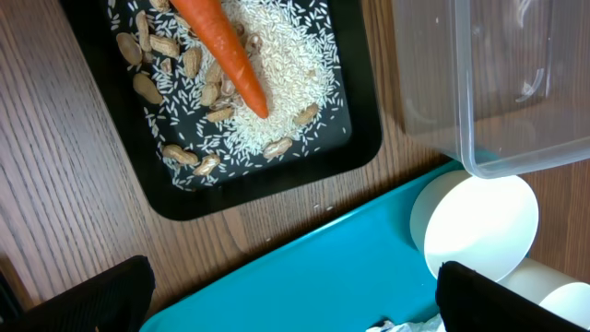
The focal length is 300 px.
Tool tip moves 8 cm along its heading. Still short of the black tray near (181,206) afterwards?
Yes.
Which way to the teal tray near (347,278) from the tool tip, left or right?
Right.
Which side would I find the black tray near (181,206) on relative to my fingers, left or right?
Left.
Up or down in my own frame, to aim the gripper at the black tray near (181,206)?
Down.
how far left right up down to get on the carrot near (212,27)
Left by 5.6 cm, then up by 6.8 cm.
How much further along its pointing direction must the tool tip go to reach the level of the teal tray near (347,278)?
Approx. 16.0 cm.
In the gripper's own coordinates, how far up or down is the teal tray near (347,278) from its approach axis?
Down by 17.2 cm.
